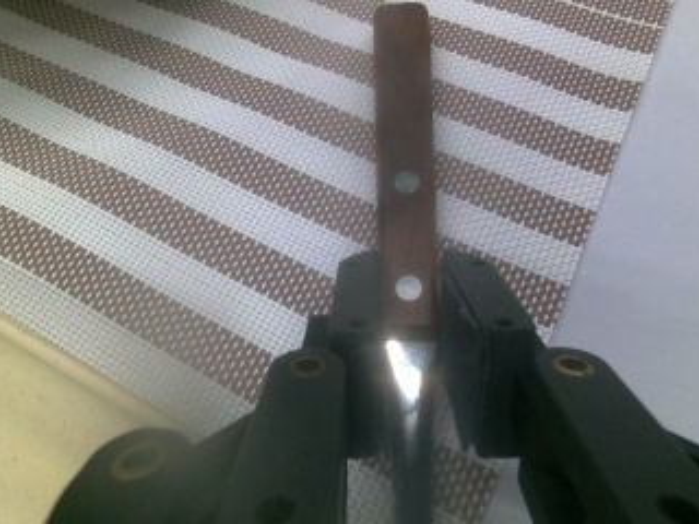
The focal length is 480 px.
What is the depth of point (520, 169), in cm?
12.5
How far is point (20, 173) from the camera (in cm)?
13.1
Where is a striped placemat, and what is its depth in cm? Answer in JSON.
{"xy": [143, 171], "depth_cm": 12.9}
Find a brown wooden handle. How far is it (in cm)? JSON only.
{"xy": [403, 25], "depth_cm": 10.9}
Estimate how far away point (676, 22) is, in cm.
14.0
